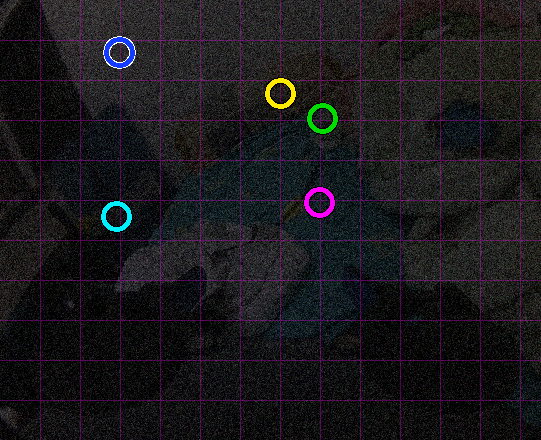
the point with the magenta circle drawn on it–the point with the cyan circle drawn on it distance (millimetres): 967
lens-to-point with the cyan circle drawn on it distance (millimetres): 993
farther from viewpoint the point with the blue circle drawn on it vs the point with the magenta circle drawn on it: point with the blue circle drawn on it
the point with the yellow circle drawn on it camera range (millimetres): 913
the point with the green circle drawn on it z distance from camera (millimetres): 669
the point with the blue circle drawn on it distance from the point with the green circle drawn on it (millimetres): 1147
